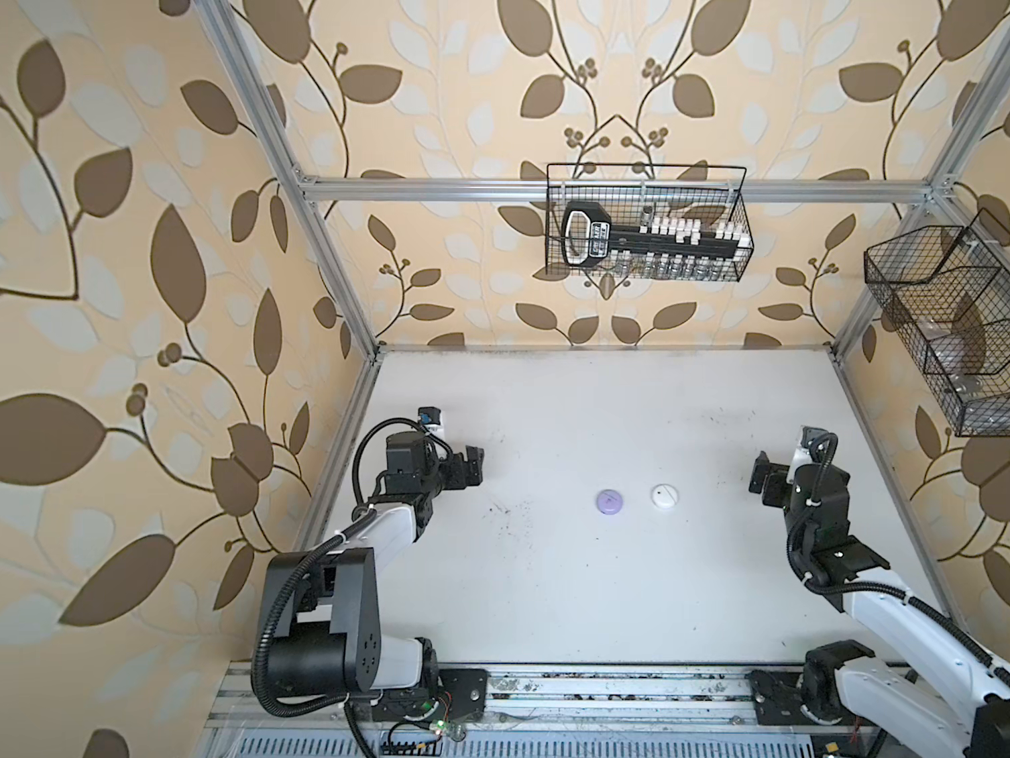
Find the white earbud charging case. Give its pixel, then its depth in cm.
(665, 496), 95.5 cm
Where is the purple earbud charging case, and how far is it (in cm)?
(609, 502), 94.3 cm
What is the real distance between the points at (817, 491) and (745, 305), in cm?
64.4
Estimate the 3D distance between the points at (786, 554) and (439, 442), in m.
0.543
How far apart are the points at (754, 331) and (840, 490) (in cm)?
67.8
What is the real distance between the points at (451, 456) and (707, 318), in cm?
70.4
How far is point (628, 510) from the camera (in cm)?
95.6
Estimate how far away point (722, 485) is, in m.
0.987
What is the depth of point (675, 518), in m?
0.941
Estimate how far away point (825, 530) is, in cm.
63.7
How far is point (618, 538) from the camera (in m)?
0.925
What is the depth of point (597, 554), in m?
0.908
